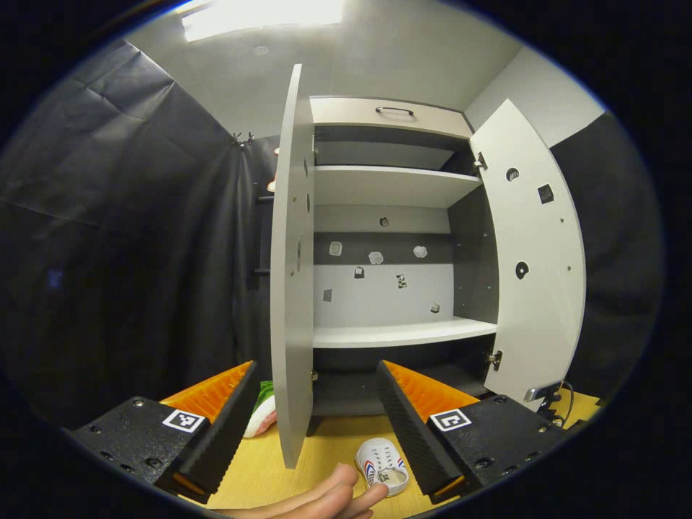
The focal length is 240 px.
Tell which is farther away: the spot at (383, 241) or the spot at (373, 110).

The spot at (383, 241)

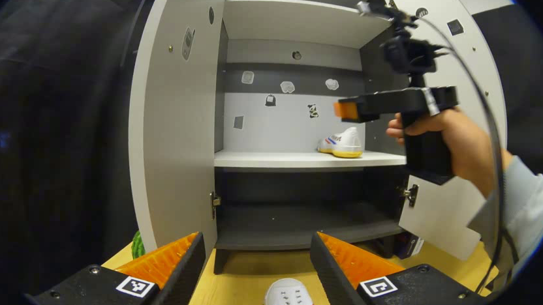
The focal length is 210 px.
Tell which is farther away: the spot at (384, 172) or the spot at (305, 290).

The spot at (384, 172)

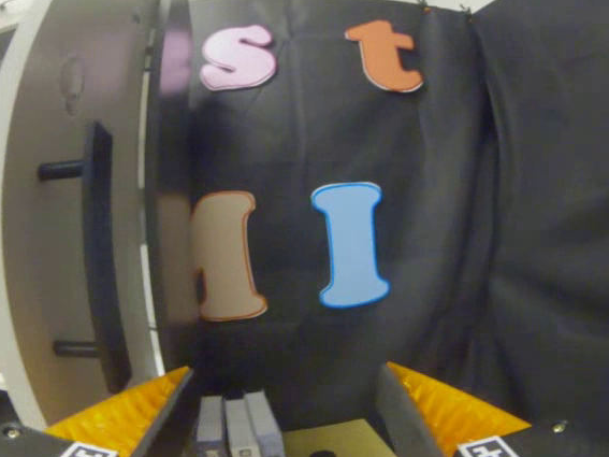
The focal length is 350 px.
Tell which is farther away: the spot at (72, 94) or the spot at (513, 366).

The spot at (513, 366)

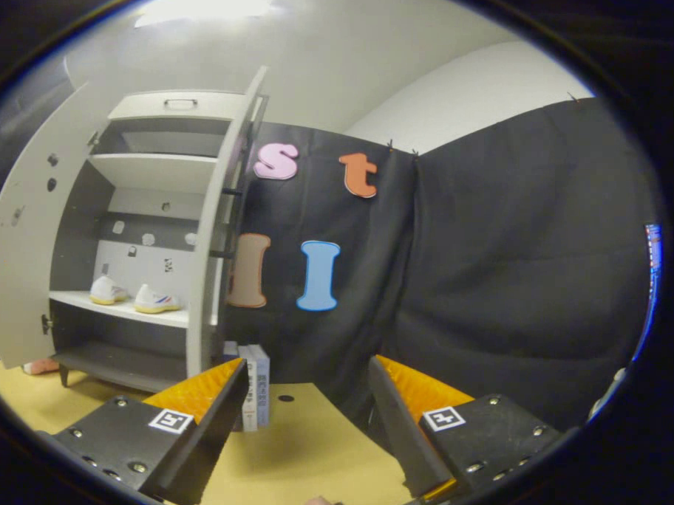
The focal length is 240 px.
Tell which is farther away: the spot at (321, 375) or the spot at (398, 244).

The spot at (398, 244)

